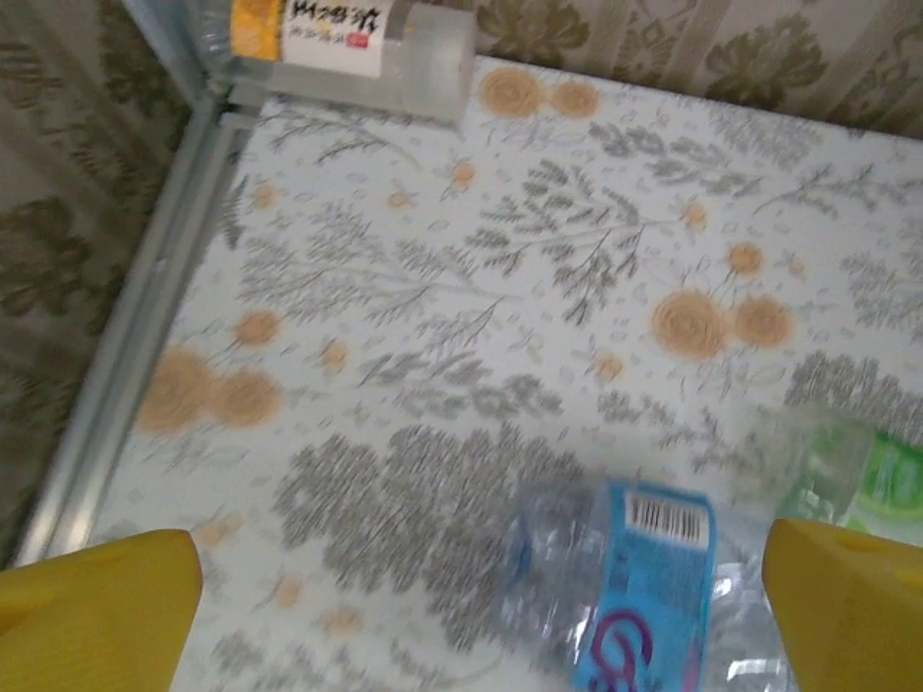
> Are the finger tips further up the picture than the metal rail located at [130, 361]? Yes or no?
No.
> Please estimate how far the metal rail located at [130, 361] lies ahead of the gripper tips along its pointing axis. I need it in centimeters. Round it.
22cm.
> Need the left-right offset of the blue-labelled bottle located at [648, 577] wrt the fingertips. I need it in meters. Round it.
Just about 0.07m right.
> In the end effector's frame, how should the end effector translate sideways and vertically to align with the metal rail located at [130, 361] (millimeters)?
The gripper should go 197mm left and 77mm down.
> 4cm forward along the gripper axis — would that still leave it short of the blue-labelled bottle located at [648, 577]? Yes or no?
Yes.
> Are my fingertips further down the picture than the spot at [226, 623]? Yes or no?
No.
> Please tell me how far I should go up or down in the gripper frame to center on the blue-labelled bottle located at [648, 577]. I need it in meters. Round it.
You'd move 0.11m down.
